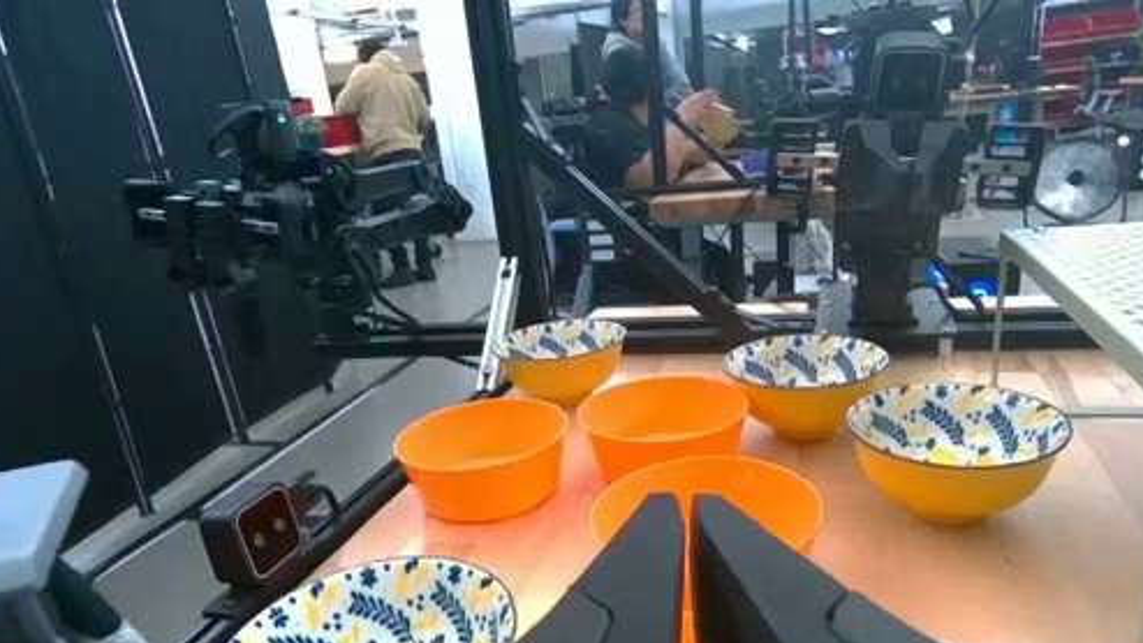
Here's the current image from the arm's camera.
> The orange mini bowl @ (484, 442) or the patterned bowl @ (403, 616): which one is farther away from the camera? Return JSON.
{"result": "orange mini bowl"}
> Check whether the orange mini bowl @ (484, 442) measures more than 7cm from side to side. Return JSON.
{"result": true}
